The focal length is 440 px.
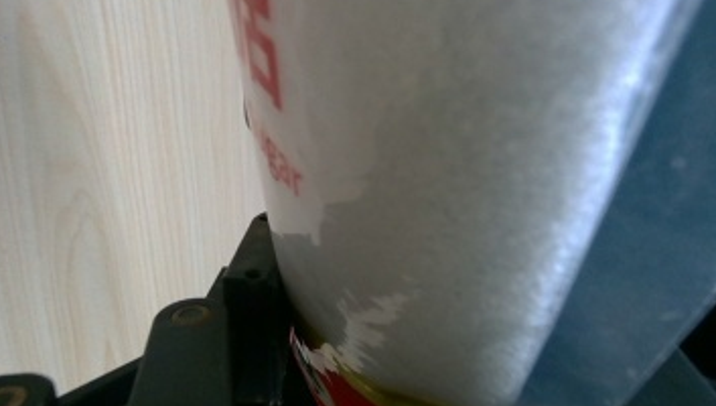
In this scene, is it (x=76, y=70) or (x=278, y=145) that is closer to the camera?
(x=278, y=145)

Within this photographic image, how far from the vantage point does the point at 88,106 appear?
0.202 metres

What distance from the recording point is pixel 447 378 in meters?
0.064

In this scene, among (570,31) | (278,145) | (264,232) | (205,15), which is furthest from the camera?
(205,15)

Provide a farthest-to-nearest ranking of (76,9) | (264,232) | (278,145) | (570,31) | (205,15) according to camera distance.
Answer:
1. (205,15)
2. (76,9)
3. (264,232)
4. (278,145)
5. (570,31)

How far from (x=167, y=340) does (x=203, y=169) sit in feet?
0.936

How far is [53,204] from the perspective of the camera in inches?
7.21

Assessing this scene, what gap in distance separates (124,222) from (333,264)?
0.696 feet

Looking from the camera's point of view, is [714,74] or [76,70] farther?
[76,70]

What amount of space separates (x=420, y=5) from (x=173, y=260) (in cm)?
28.5

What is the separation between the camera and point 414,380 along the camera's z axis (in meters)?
0.067

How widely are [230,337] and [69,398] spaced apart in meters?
0.024

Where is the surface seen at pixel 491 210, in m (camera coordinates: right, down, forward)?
(0.014, 0.001, 0.047)

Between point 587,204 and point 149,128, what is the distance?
0.259 meters

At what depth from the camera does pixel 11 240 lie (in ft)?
0.532

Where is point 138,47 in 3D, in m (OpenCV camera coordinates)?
(-0.123, -0.087, 0.243)

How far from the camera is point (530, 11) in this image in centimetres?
3.8

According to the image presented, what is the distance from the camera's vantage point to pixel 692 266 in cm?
4.7

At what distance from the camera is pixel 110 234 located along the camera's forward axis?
0.222m

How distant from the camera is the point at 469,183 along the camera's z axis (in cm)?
4.6

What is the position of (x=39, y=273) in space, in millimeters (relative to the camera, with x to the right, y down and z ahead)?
(-132, 29, 176)
